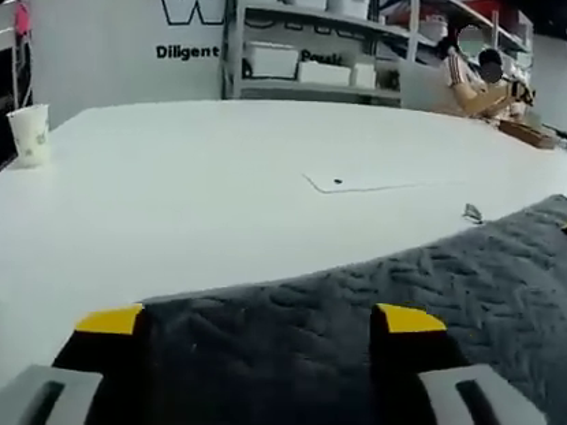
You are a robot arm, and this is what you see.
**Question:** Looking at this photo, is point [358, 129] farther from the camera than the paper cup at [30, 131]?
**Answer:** yes

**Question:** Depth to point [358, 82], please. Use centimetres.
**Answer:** 230.9 cm

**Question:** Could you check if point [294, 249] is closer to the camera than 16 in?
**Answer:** yes

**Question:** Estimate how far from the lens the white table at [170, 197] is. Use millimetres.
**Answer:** 272 mm

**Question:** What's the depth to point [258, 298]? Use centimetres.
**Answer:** 17.2 cm

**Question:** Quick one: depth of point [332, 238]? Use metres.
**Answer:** 0.240 m

